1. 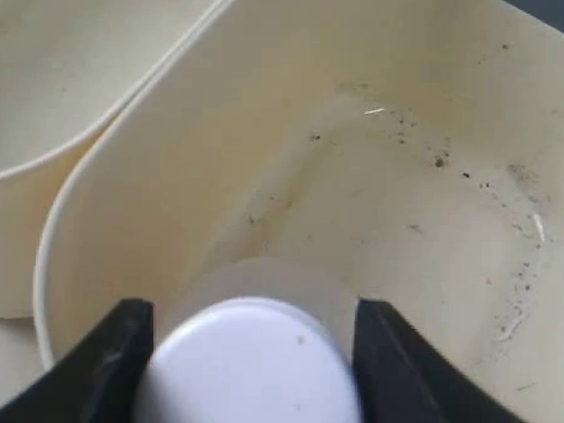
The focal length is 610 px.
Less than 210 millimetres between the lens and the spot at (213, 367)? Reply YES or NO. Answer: YES
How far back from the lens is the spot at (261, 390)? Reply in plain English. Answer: I'd estimate 91 millimetres.
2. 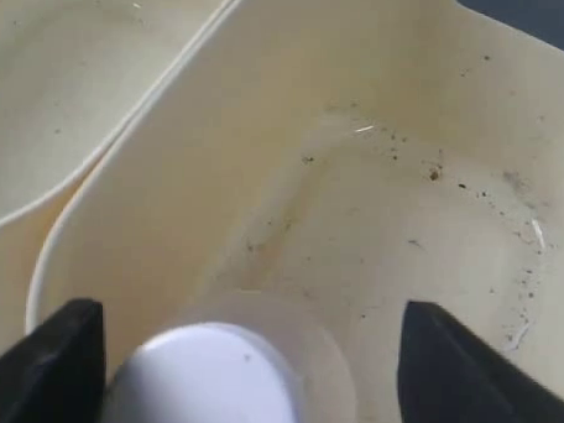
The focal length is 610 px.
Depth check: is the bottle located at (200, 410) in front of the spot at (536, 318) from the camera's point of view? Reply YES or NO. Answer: YES
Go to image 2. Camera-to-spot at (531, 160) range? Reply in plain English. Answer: It's roughly 309 millimetres from the lens.
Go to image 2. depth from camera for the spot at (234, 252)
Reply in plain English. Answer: It's 291 millimetres away.
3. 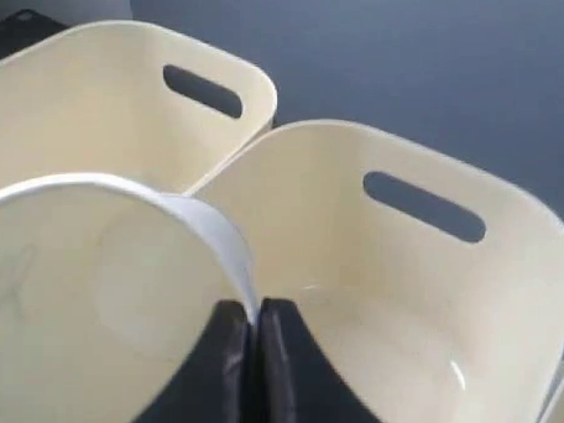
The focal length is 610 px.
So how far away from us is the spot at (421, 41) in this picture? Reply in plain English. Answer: About 630 millimetres.
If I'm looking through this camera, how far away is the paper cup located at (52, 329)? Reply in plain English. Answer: Approximately 155 millimetres.
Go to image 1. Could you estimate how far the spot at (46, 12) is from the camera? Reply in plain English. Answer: I'd say 327 millimetres.
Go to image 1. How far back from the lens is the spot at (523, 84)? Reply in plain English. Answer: The spot at (523, 84) sits about 289 millimetres away.
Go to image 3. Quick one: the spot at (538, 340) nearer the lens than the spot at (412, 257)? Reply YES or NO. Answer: YES
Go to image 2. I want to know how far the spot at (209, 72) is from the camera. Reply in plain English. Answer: I'd say 188 millimetres.
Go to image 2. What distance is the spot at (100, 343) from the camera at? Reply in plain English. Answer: 114 millimetres.
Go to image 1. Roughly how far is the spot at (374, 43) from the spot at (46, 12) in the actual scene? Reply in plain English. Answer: Just about 179 millimetres.
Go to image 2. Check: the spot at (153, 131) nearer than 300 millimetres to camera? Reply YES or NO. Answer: YES
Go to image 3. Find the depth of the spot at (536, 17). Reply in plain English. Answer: The depth is 545 millimetres.
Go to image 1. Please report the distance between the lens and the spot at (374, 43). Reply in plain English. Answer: The camera is 297 millimetres from the spot at (374, 43).
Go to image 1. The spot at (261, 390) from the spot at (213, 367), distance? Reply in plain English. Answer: Roughly 8 millimetres.
